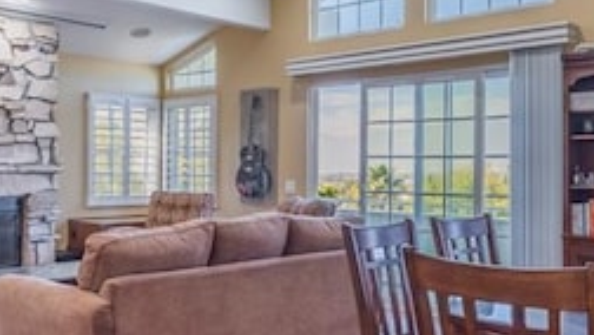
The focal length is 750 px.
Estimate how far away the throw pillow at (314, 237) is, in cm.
409.2
